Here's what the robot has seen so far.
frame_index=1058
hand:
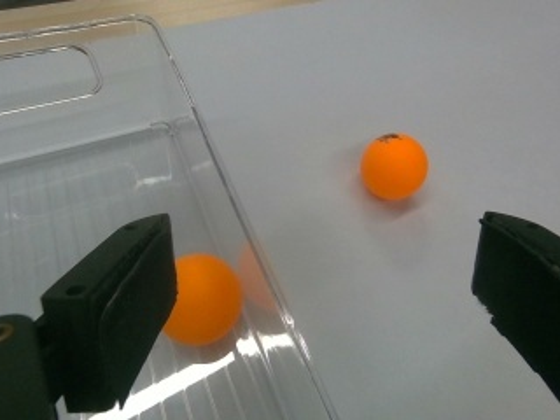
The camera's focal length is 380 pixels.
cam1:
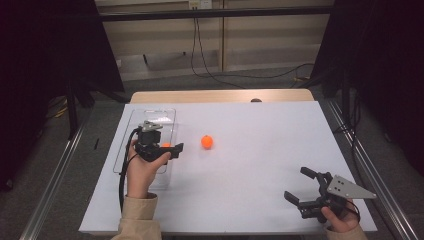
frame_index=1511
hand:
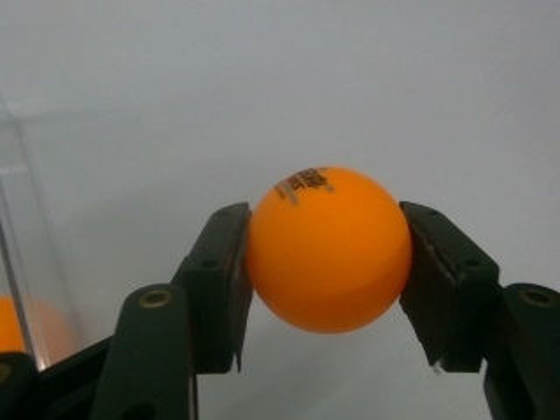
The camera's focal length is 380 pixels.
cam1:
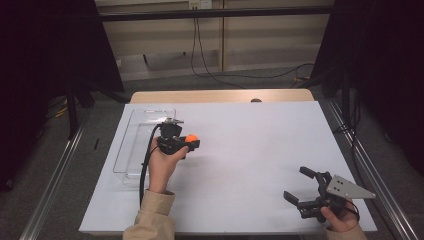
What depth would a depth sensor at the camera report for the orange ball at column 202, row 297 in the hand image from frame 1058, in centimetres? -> about 16.1 cm
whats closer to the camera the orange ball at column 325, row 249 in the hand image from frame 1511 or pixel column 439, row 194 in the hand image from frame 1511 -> the orange ball at column 325, row 249 in the hand image from frame 1511
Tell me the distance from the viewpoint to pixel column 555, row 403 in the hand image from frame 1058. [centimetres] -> about 18.4 cm
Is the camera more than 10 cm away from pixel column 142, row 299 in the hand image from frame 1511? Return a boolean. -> false
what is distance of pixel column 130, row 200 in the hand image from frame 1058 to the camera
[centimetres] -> about 22.7 cm
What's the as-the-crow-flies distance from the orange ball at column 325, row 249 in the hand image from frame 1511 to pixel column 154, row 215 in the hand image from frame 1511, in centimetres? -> about 13.8 cm
